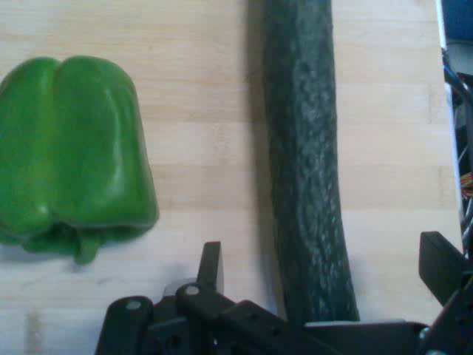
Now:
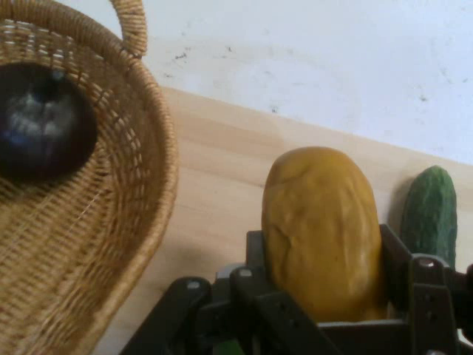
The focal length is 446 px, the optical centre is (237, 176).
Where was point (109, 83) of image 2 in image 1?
out of view
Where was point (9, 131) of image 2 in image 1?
out of view
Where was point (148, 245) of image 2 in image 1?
out of view
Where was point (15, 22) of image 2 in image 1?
out of view
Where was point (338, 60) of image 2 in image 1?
out of view
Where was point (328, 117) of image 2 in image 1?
out of view
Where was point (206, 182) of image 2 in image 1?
out of view
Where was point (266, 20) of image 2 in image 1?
out of view
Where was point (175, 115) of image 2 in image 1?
out of view
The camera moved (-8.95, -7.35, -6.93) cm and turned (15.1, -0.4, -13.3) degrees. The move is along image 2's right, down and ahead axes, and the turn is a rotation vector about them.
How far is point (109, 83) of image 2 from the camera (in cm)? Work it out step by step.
Same point in image 1: out of view, so can't triangulate
Depth by eye ≈ 32.9 cm
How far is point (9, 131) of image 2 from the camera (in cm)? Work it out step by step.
Same point in image 1: out of view, so can't triangulate
Depth by eye ≈ 26.5 cm
